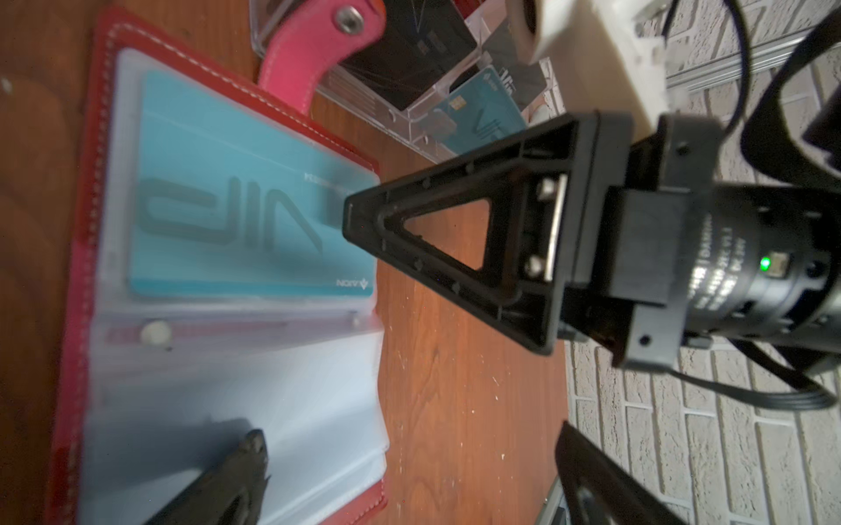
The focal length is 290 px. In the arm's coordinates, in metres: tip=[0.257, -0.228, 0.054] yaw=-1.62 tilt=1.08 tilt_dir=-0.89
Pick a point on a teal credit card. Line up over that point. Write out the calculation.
Teal credit card: pixel (237, 182)
Where the gripper would land: (318, 419)
Error right in the picture ≈ -0.039 m
Error up in the picture ≈ 0.080 m
Picture right, in the arm's axes = (cos(yaw), sin(yaw)) = (cos(-1.62), sin(-1.62)) = (-0.049, -0.999)
Picture up, in the arm's axes = (-sin(yaw), cos(yaw)) = (0.999, -0.049)
Move = error right · picture right + error up · picture up = -0.039 · (-0.049, -0.999) + 0.080 · (0.999, -0.049) = (0.082, 0.035) m
New position = tip + move = (0.257, -0.228) + (0.082, 0.035) = (0.339, -0.193) m
Length of the move = √(0.082² + 0.035²) = 0.089 m
Lined up already (within 0.02 m)? 0.089 ≥ 0.02, so no
